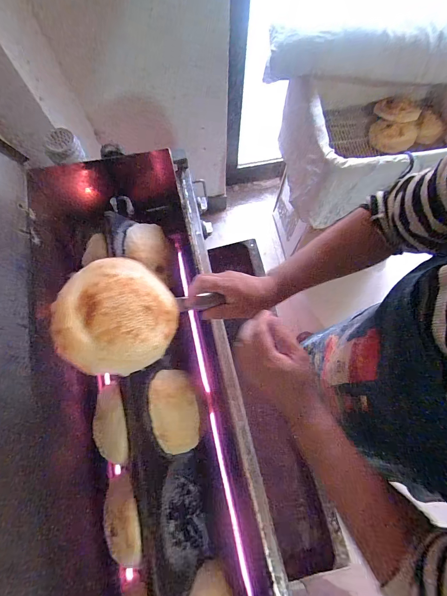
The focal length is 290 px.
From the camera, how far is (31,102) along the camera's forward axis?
23.50 inches

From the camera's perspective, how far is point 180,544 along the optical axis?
437 millimetres

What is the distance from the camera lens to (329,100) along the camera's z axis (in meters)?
0.966

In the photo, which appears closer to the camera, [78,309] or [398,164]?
[78,309]

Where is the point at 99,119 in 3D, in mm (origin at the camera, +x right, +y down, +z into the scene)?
(-409, -588, 961)

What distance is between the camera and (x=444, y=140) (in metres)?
0.979

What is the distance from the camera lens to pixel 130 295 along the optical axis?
33.8 cm

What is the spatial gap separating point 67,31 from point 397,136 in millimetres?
1005

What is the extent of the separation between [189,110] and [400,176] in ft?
2.376

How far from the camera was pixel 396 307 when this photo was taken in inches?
12.40

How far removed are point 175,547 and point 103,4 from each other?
109.3 centimetres

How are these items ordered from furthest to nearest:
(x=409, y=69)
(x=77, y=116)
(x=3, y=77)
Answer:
(x=77, y=116) → (x=409, y=69) → (x=3, y=77)

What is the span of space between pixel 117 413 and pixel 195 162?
110.8 cm

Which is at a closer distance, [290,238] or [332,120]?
[332,120]

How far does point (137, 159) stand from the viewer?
59.9 centimetres

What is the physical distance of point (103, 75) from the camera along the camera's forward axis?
84.7cm

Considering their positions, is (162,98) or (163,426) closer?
(163,426)

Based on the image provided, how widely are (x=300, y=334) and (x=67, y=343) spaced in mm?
1171

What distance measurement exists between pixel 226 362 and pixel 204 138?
923 mm

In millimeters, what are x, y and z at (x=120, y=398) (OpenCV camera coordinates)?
(-168, 163, 475)

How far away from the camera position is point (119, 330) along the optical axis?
323 millimetres

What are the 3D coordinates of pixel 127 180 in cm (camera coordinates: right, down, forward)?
(-21.3, -25.9, 64.6)

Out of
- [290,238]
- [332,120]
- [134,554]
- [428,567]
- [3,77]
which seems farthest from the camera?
[290,238]
